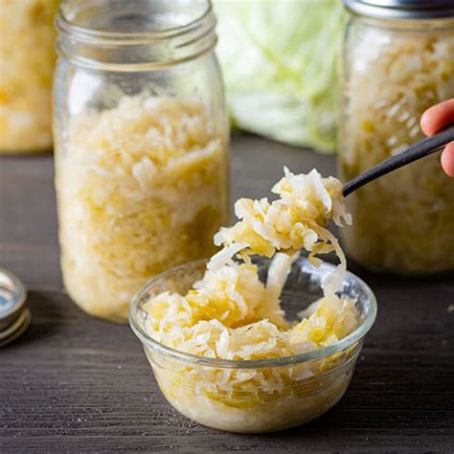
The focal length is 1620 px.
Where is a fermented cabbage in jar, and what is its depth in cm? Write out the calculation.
Position in the image: (136, 196)
Edge pixels: (86, 311), (180, 99)
Size in the image = √((180 - 86)² + (311 - 99)²) = 232 px
True size ≈ 13.1 cm
Distance = focal length × true size / size in the image = 1620 × 13.1 / 232 = 91.5 cm
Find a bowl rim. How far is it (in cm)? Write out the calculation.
Position in the image: (252, 362)
Edge pixels: (133, 329), (369, 329)
Size in the image = 369 - 133 = 236 px
True size ≈ 11.7 cm
Distance = focal length × true size / size in the image = 1620 × 11.7 / 236 = 80.3 cm
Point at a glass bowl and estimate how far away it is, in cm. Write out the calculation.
Position in the image: (256, 378)
Edge pixels: (152, 369), (359, 350)
Size in the image = √((359 - 152)² + (369 - 350)²) = 208 px
True size ≈ 10.4 cm
Distance = focal length × true size / size in the image = 1620 × 10.4 / 208 = 81.0 cm
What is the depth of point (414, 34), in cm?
92.3
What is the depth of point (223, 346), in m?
0.800
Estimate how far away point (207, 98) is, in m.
0.924
